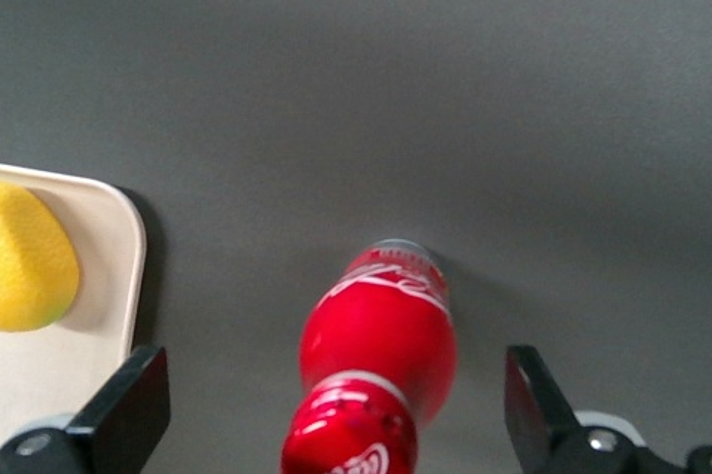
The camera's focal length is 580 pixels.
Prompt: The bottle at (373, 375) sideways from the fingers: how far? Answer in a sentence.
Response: The off-center distance of the bottle at (373, 375) from the gripper centerline is 11 millimeters to the right.

